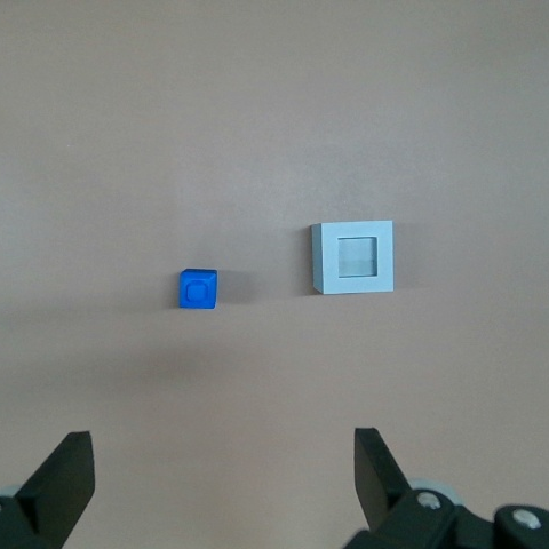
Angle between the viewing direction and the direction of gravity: 6 deg
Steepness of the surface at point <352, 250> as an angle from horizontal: 2 deg
